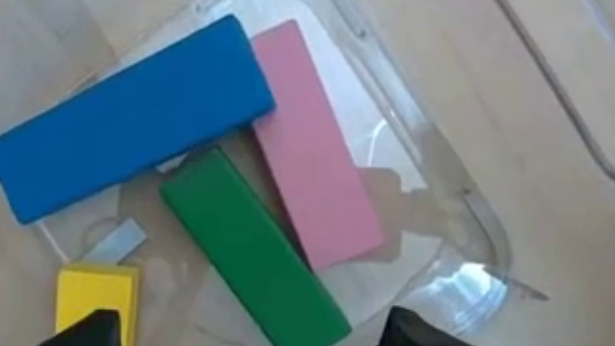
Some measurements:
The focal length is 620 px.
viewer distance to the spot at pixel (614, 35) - 22.8 centimeters
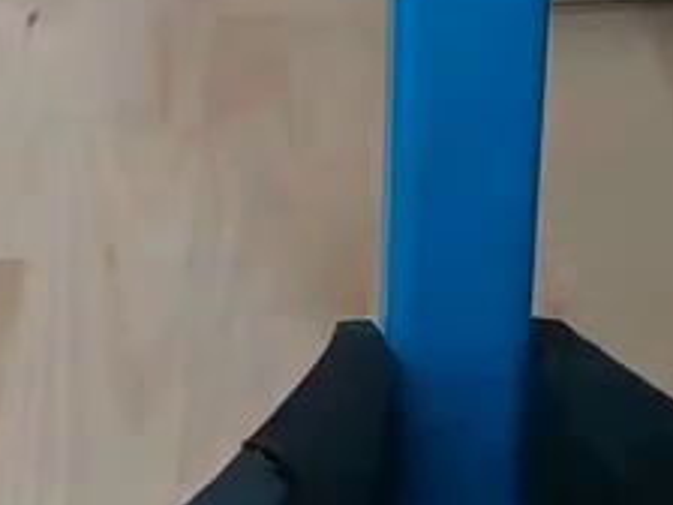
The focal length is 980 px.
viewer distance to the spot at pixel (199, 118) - 29.6 centimeters
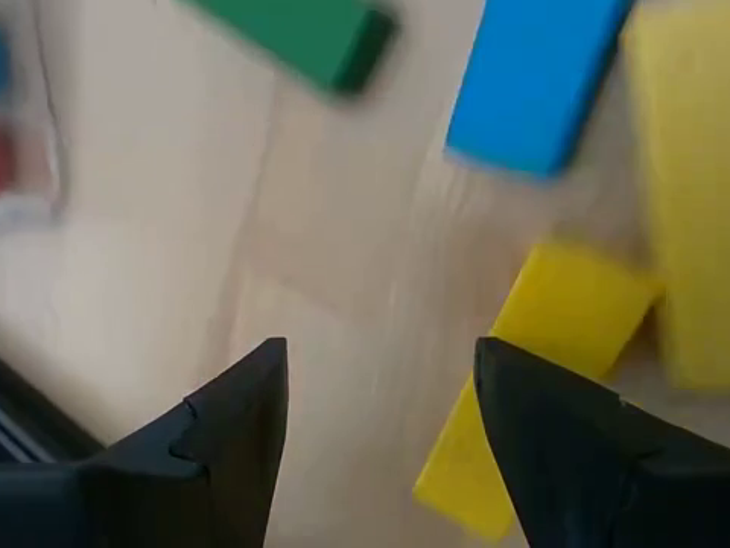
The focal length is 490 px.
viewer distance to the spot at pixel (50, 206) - 20.2 centimeters
